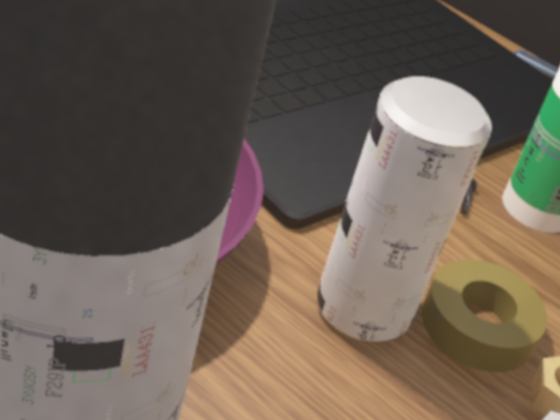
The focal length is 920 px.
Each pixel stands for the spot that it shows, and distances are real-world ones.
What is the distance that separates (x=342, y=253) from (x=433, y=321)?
7.0 centimetres

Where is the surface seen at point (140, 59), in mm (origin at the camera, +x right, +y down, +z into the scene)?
(-33, -36, 225)

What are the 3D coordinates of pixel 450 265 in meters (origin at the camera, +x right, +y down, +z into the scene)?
(0.095, 0.031, 0.508)

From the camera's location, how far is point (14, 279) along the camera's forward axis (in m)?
0.271

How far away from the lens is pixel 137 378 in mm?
307

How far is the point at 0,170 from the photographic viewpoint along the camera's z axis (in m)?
0.250

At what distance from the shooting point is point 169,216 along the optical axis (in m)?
0.264

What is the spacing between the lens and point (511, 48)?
782mm

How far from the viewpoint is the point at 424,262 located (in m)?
0.443

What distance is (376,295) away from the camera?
45.2 centimetres

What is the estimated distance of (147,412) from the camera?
0.324 metres

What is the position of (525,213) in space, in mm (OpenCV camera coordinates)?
(157, 3, 582)

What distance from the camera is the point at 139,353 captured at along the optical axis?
0.979 feet
